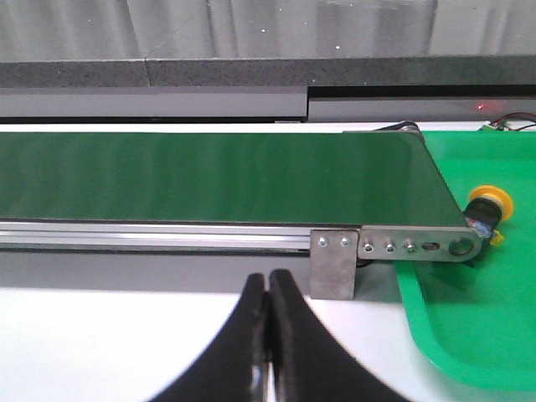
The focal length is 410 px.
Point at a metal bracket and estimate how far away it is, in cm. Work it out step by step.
Location: (333, 247)
Opposite edges: (311, 264), (355, 265)
Span in the image = sqrt((355 - 311)^2 + (265 - 264)^2) = 44 px
True span ≈ 3.2 cm
Distance = focal length * true span / span in the image = 410 * 3.2 / 44 = 29.8 cm
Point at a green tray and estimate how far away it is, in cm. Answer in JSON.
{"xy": [471, 316], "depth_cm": 30.5}
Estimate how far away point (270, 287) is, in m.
0.103
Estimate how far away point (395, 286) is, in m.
0.338
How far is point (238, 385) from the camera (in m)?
0.065
